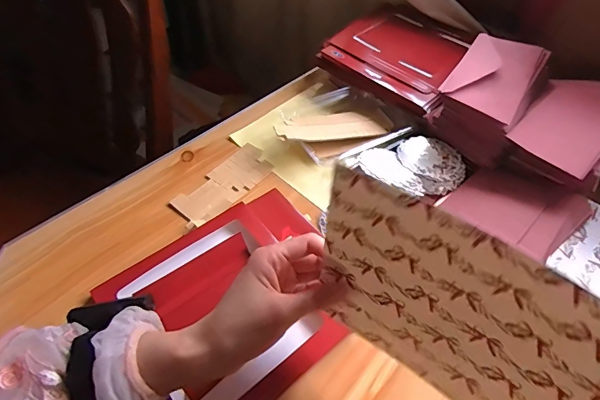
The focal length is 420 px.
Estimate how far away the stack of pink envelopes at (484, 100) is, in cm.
60.1
